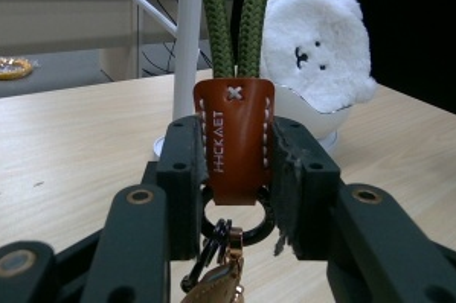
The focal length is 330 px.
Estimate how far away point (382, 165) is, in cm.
39.1
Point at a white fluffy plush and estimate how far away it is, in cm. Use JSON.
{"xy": [314, 51], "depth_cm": 35.5}
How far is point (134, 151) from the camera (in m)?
0.359
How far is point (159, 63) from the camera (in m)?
2.246
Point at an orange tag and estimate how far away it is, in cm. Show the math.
Position in the image: (234, 101)
Endpoints: (234, 78), (234, 204)
Span in pixels = 204 − 78 = 126 px
Actual span ≈ 3.9 cm
Depth = focal length × actual span / span in pixels = 330 × 3.9 / 126 = 10.2 cm
